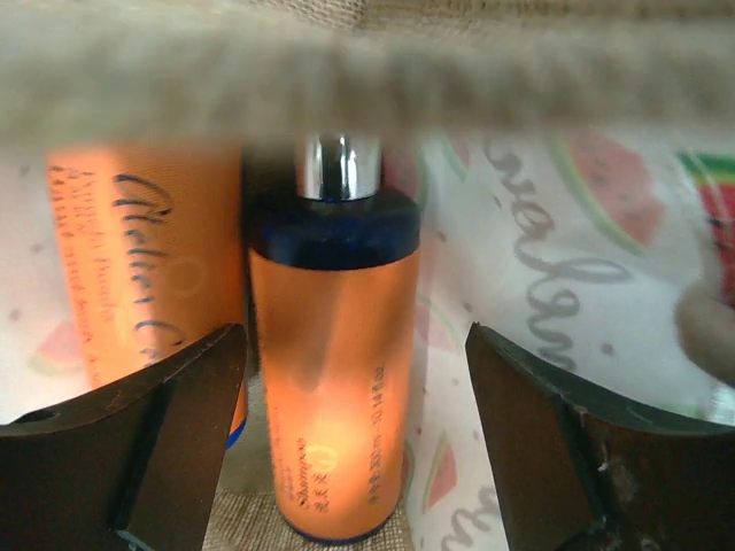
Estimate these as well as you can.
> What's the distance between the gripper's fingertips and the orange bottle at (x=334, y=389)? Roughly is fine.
Roughly 2 cm.
